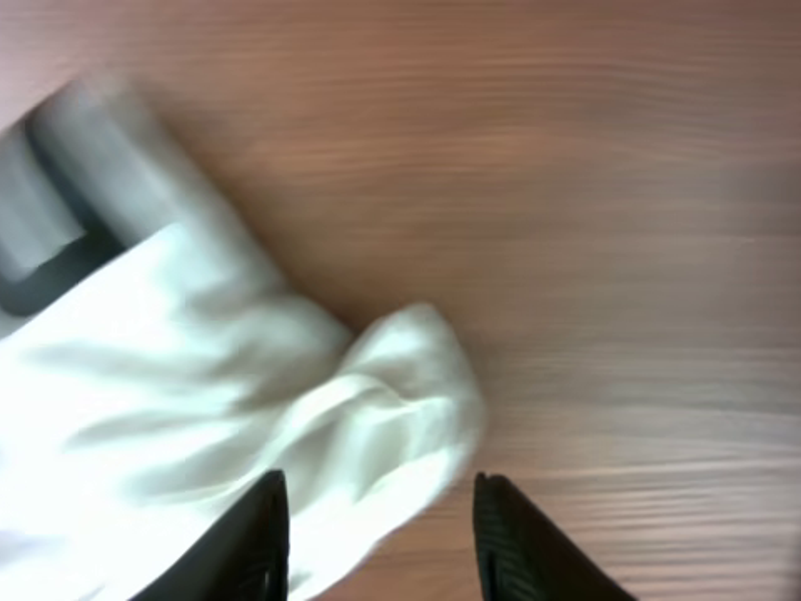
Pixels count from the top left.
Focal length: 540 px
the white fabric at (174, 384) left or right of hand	left
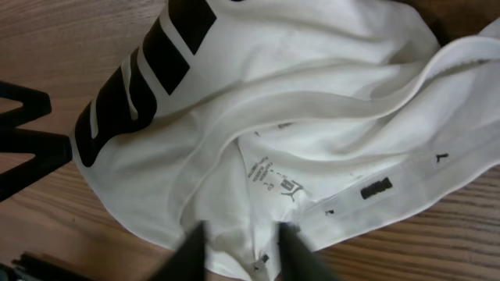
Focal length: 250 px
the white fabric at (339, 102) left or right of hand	right
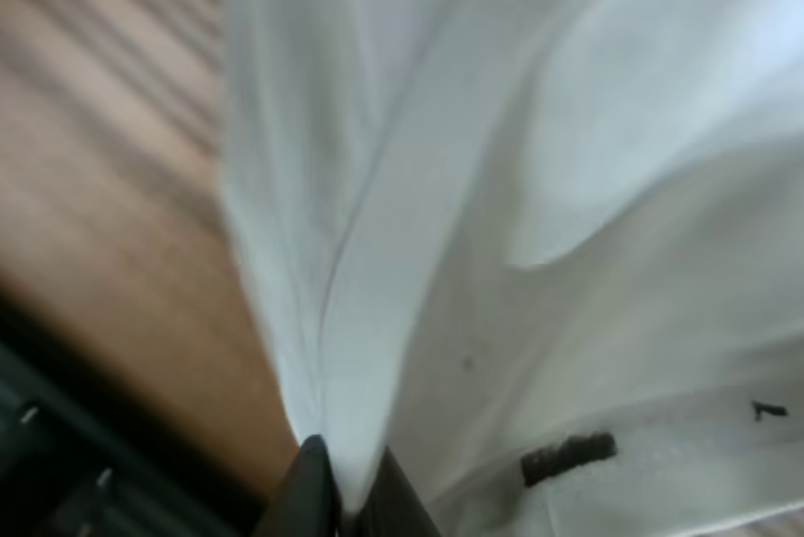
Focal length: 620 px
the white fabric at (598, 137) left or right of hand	right
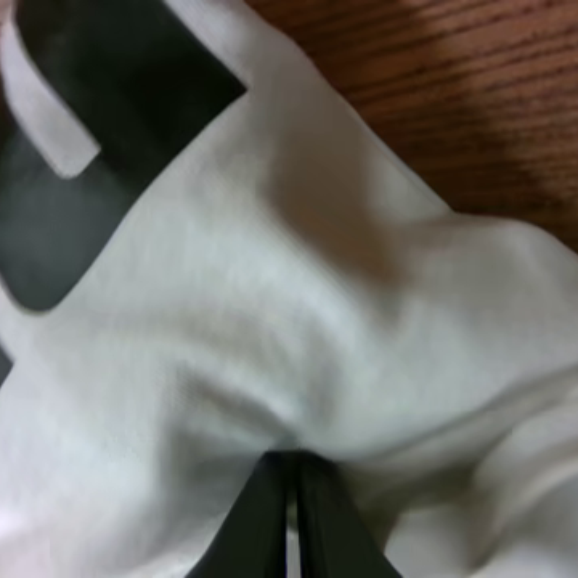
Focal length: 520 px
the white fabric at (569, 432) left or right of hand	right
